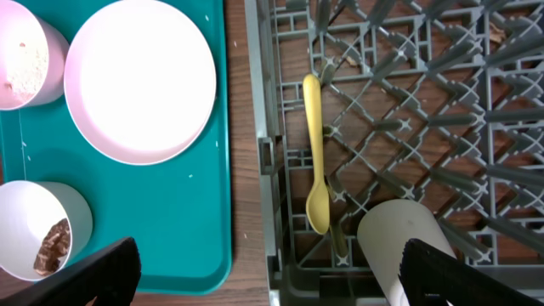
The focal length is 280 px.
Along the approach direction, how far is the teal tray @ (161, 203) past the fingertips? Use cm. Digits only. 21.0
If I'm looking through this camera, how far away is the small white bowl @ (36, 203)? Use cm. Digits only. 34.7
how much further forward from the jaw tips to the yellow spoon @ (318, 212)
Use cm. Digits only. 15.1
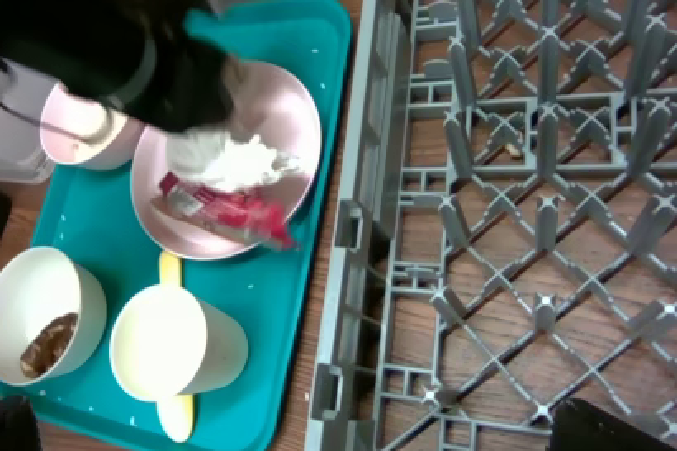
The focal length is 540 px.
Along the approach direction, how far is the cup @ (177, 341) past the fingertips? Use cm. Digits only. 22.5
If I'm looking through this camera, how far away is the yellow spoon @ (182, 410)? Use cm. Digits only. 41.9
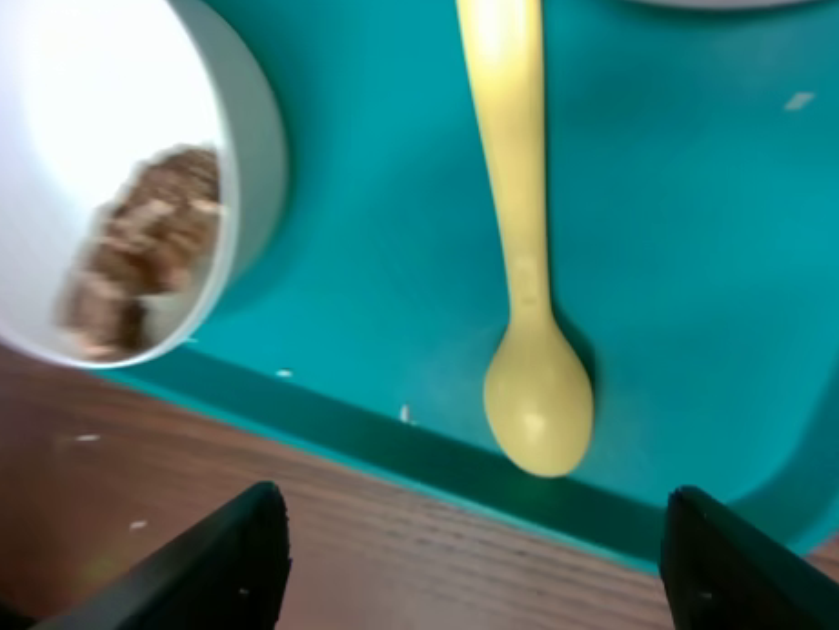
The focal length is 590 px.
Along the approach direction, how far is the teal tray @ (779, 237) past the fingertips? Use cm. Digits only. 8.2
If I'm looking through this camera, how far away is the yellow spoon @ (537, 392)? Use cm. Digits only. 17.8
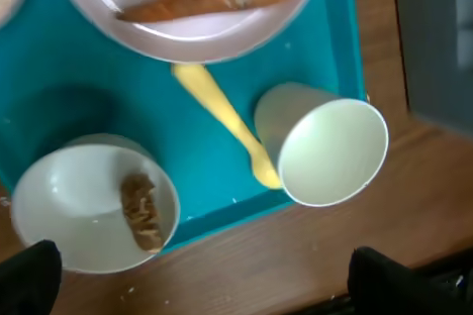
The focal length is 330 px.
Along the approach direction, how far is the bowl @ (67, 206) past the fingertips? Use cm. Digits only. 15.3
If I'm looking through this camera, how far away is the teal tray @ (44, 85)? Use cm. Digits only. 24.7
